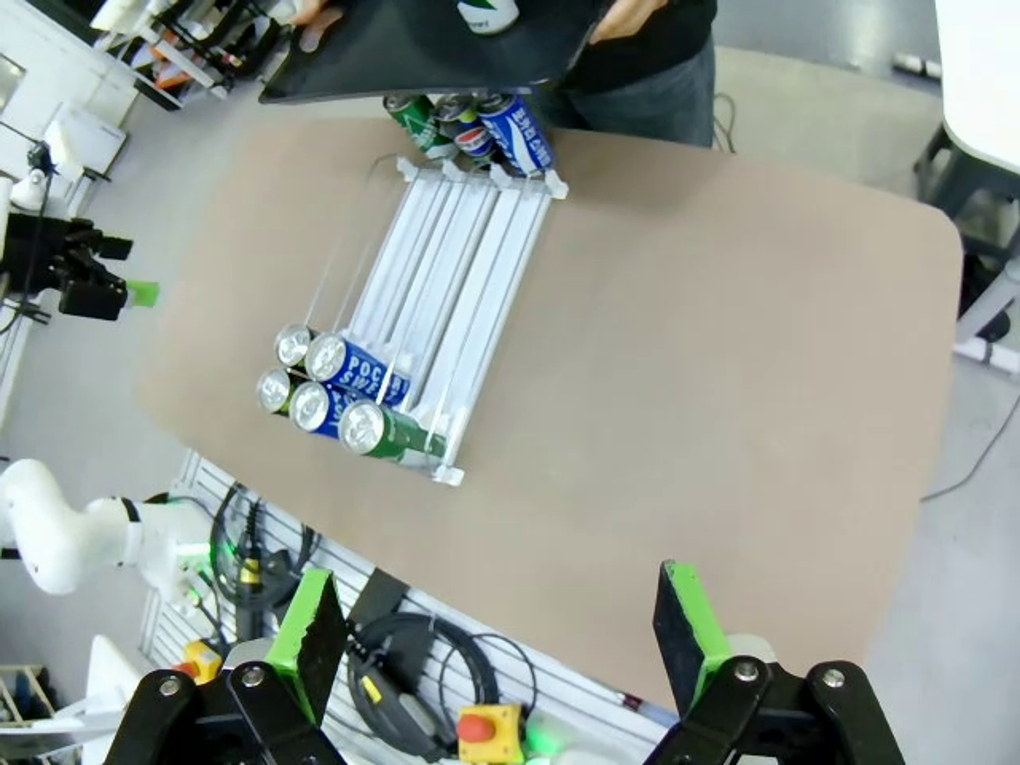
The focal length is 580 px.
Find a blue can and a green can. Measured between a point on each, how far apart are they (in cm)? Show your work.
Blue can: at (507, 118), depth: about 60.2 cm
Green can: at (376, 431), depth: about 53.0 cm
Gap across the image: about 36.4 cm
Depth gap = 60.2 - 53.0 = 7.2 cm
Straight-line distance = sqrt(gap across the image^2 + depth gap^2) = sqrt(36.4^2 + 7.2^2) = 37.1 cm
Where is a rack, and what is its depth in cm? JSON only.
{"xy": [431, 311], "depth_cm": 69.9}
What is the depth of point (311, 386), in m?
0.566
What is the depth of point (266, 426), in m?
0.771
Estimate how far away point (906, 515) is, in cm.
46.3
